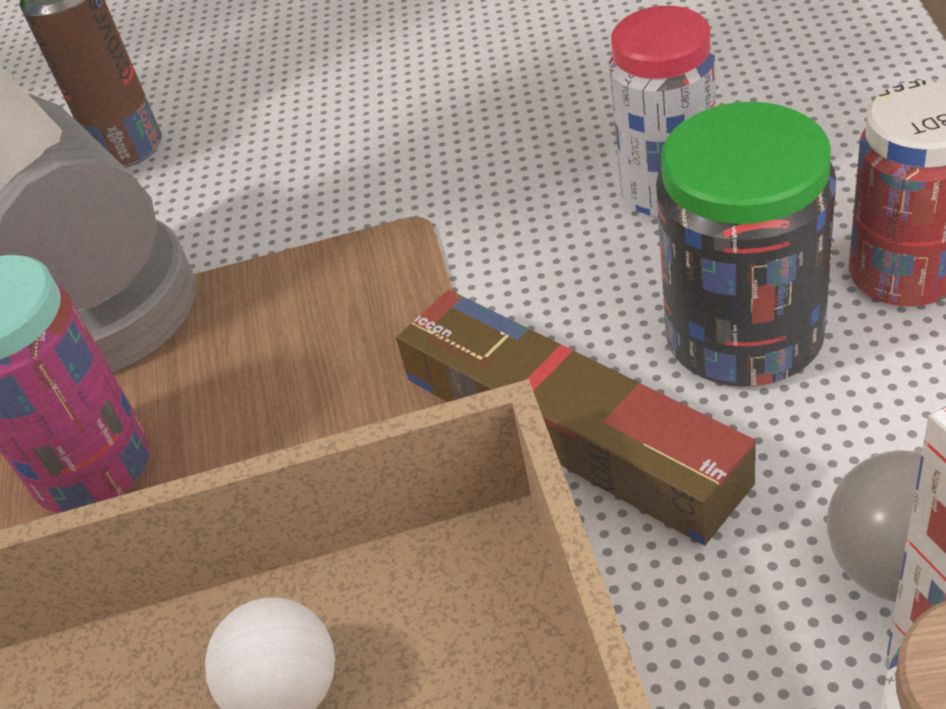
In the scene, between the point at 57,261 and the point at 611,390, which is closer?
the point at 611,390

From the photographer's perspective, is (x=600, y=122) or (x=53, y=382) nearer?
(x=53, y=382)

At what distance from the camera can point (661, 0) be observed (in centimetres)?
91.3

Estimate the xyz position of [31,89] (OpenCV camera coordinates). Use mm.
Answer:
(-359, -216, 974)

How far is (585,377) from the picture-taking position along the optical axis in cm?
60.9

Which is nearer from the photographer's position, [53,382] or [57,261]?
[53,382]

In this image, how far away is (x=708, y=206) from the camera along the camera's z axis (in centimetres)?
55.5

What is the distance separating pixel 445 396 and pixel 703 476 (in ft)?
0.535

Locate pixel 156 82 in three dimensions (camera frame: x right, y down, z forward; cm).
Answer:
(-25.1, -21.6, 95.0)

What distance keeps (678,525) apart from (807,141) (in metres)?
0.193

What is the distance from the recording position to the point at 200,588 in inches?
23.49

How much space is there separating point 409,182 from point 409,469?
0.294 metres

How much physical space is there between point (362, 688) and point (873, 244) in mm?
349

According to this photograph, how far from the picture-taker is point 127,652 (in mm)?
580

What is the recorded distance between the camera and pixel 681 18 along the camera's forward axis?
677mm

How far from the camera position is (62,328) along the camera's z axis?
57.8cm

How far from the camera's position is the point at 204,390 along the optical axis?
0.699 meters
